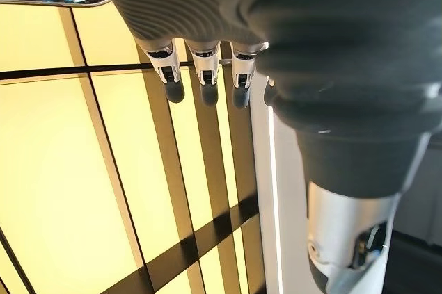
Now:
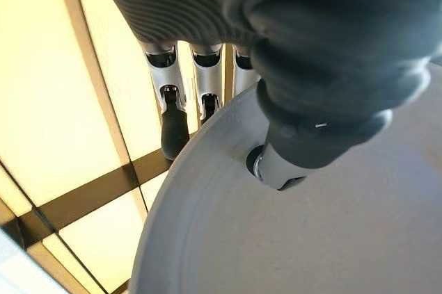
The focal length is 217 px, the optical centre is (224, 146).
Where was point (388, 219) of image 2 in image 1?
out of view
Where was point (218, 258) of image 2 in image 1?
out of view
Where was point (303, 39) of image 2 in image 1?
on the gripper
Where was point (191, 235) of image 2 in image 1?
out of view
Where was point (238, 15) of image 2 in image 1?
on the gripper
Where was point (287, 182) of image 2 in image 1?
on the gripper
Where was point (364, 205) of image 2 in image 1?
out of view
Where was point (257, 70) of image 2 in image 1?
on the gripper
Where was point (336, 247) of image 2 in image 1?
out of view
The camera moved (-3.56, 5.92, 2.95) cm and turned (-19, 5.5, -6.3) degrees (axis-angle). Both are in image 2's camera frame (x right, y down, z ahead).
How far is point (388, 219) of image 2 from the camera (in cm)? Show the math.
Same point in image 1: out of view, so can't triangulate
Depth ≈ 13.8 cm
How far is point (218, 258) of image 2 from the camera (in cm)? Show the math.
Same point in image 1: out of view, so can't triangulate
Depth ≈ 12.5 cm
